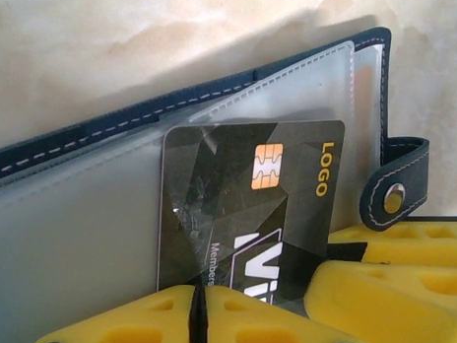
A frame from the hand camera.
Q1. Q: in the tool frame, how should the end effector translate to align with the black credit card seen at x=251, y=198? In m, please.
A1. 0.013 metres right, then 0.021 metres up.

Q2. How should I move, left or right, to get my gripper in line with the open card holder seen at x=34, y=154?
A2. Left.

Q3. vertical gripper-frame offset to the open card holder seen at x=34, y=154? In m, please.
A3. 0.040 metres up.

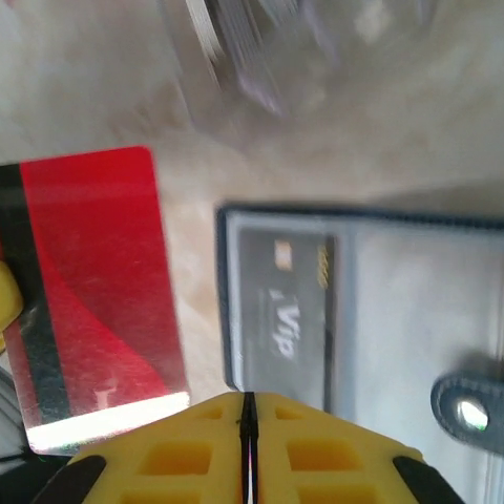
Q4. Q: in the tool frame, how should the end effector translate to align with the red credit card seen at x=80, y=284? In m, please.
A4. 0.045 metres left, then 0.019 metres up.

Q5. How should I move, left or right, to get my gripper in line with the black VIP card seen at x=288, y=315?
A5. Right.

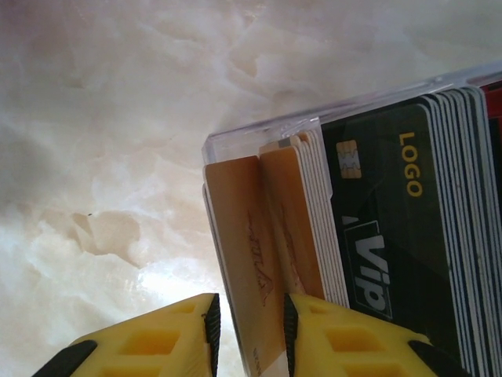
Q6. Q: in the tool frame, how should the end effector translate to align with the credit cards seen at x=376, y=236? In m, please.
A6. 0.030 metres right, then 0.030 metres up.

